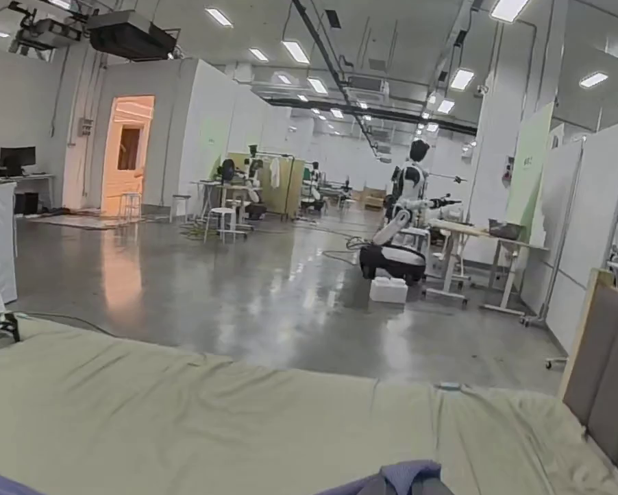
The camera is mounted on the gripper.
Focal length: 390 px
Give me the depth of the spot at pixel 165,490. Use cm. 53.0
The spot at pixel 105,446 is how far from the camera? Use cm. 61.3
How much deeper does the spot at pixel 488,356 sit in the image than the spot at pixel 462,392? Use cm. 144.0
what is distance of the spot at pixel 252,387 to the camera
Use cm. 88.3
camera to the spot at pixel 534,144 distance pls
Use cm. 346.1
